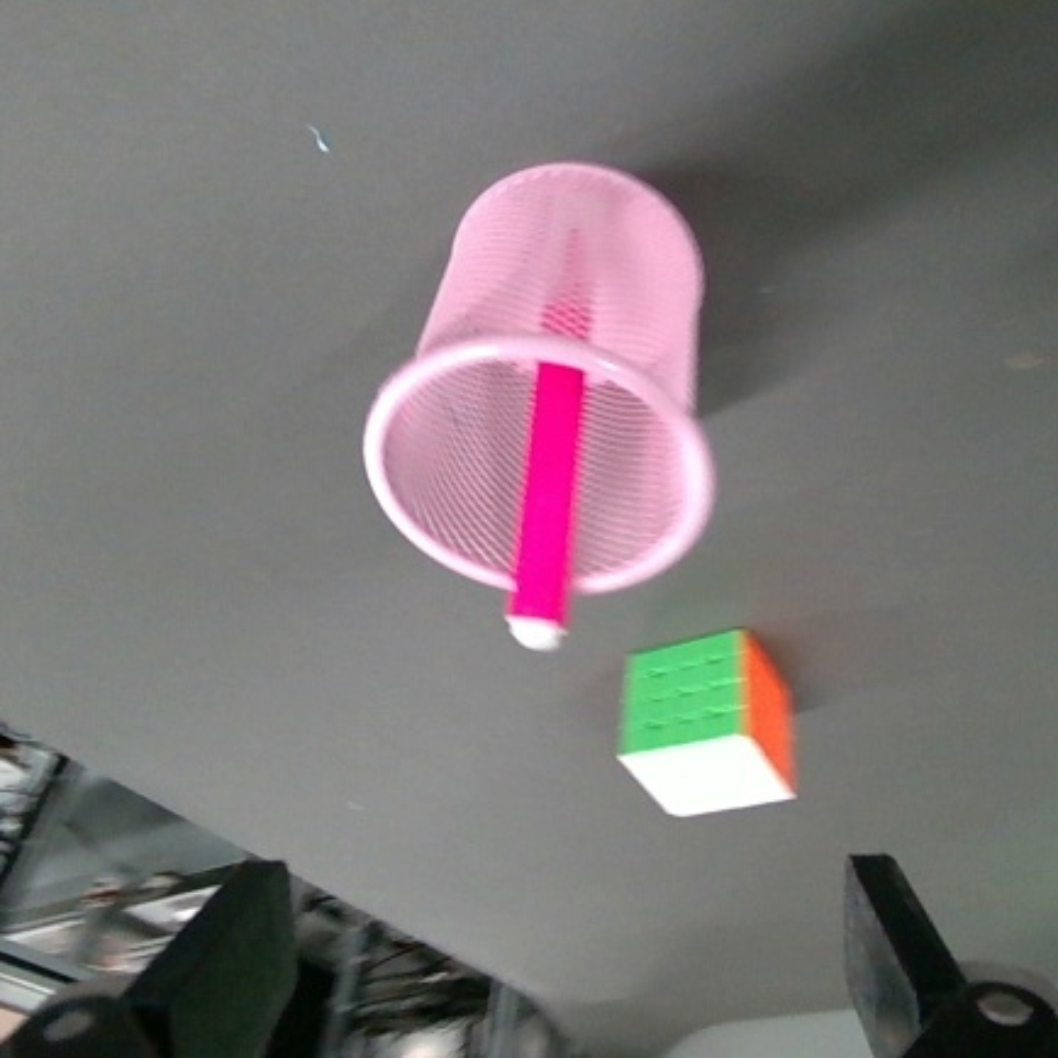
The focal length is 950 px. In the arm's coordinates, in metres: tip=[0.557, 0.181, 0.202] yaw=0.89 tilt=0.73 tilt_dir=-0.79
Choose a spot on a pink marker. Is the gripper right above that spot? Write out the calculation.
Pink marker: at (554, 488)
Where the gripper would land: (653, 285)
Offset right in the picture ≈ -0.021 m
Offset up in the picture ≈ -0.012 m
Picture right, in the arm's axes = (cos(yaw), sin(yaw)) = (cos(0.89), sin(0.89)) = (0.629, 0.777)
Picture up, in the arm's axes = (-sin(yaw), cos(yaw)) = (-0.777, 0.629)
Move = offset right · picture right + offset up · picture up = -0.021 · (0.629, 0.777) + (-0.012) · (-0.777, 0.629) = (-0.004, -0.024) m
New position = tip + move = (0.557, 0.181) + (-0.004, -0.024) = (0.553, 0.157) m
Distance to move = √((-0.004)² + (-0.024)²) = 0.024 m
Lined up (within 0.02 m)? 0.024 ≥ 0.02, so no
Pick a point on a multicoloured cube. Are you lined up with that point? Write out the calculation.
Multicoloured cube: at (703, 725)
Where the gripper would land: (653, 285)
Offset right in the picture ≈ 0.024 m
Offset up in the picture ≈ -0.190 m
Picture right, in the arm's axes = (cos(yaw), sin(yaw)) = (cos(0.89), sin(0.89)) = (0.629, 0.777)
Picture up, in the arm's axes = (-sin(yaw), cos(yaw)) = (-0.777, 0.629)
Move = offset right · picture right + offset up · picture up = 0.024 · (0.629, 0.777) + (-0.190) · (-0.777, 0.629) = (0.163, -0.101) m
New position = tip + move = (0.557, 0.181) + (0.163, -0.101) = (0.720, 0.080) m
Distance to move = √(0.163² + (-0.101)²) = 0.192 m
Lined up (within 0.02 m)? 0.192 ≥ 0.02, so no
